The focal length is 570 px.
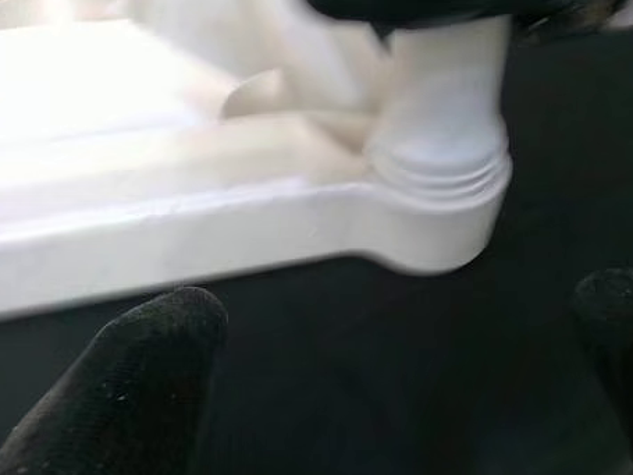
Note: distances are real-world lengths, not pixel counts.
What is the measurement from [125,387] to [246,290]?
0.15 m

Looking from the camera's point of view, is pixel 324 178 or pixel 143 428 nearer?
pixel 143 428

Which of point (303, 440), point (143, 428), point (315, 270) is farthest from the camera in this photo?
point (315, 270)

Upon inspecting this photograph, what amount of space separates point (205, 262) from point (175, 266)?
0.034 feet

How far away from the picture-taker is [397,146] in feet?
0.61

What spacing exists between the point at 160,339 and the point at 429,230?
0.453 ft

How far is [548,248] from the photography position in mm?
231

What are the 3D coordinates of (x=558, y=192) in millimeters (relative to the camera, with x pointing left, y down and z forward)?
(-112, -21, 253)

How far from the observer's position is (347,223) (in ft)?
0.69

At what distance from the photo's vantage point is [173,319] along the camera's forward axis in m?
0.09

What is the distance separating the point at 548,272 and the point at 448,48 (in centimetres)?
11.1

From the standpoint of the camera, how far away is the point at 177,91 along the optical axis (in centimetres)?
25.7

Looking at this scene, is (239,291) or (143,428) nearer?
(143,428)

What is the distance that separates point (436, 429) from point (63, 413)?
0.467 feet

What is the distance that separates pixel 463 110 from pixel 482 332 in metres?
0.08

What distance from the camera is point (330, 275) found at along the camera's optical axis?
224mm

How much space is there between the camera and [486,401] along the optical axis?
0.19 m

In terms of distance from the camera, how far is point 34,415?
0.07 metres

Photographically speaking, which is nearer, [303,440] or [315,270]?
[303,440]

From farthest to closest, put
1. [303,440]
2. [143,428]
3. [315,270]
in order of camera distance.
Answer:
[315,270], [303,440], [143,428]

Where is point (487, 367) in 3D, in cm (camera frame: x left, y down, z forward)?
(-6.1, 4.6, 19.7)

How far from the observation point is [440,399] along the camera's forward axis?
190 mm

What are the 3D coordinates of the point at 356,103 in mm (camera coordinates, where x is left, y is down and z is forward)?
(-18, -59, 250)
